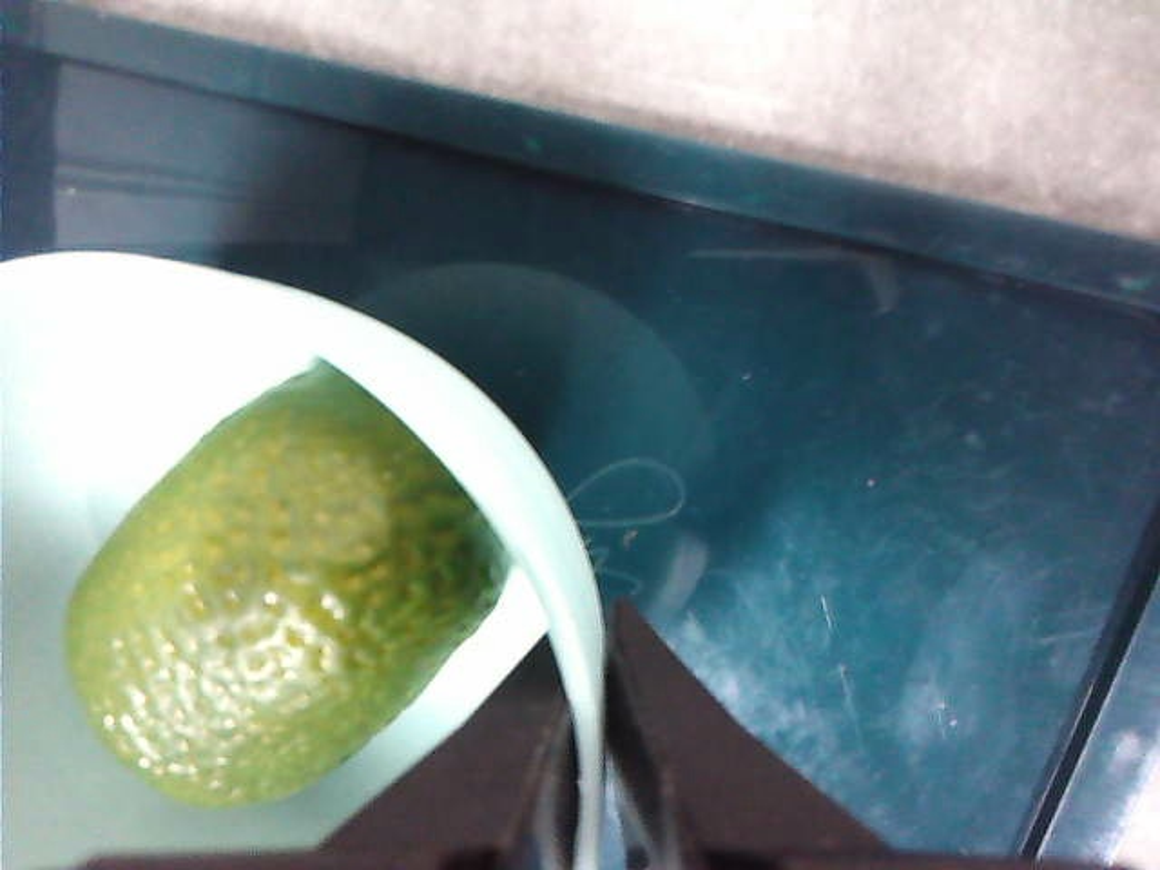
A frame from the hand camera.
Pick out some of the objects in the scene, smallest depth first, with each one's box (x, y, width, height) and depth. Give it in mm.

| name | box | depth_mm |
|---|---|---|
| green avocado | [67, 362, 442, 445] | 103 |
| dark blue tray | [2, 2, 1158, 855] | 140 |

